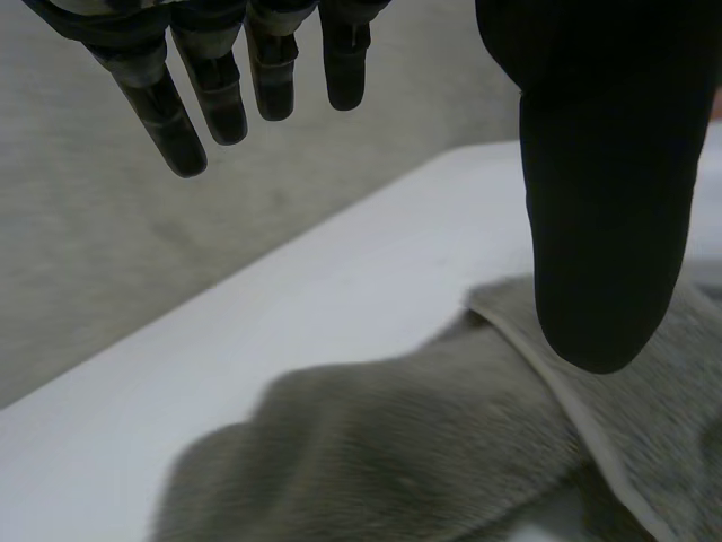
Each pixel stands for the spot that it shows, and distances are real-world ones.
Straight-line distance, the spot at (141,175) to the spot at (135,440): 38 centimetres.
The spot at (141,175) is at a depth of 61 centimetres.
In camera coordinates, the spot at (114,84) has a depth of 57 centimetres.
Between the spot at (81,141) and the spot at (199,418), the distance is 41 centimetres.
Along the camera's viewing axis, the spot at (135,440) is 38 centimetres out.
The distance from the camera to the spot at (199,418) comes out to 38 centimetres.
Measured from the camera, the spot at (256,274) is 66 centimetres away.
